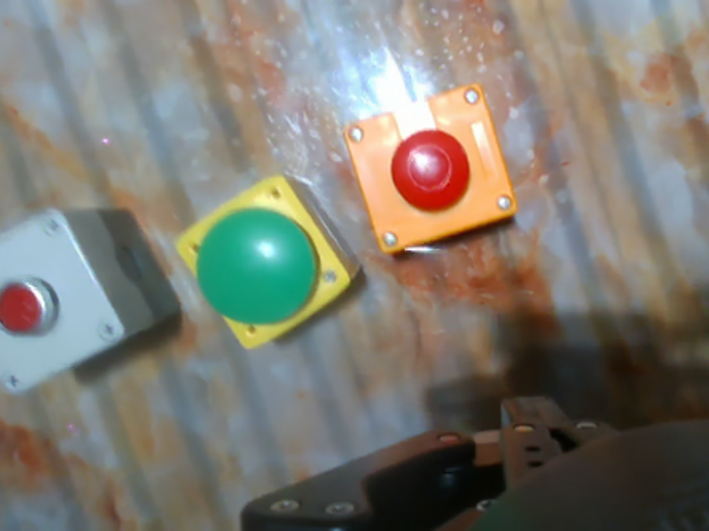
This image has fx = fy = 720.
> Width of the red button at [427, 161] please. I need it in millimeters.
~39mm.
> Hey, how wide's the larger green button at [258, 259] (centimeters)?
~6.0cm.
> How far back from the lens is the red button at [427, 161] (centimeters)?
~36.3cm.
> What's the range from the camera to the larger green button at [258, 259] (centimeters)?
~36.1cm.
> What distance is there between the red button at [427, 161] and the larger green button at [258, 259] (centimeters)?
~9.8cm.
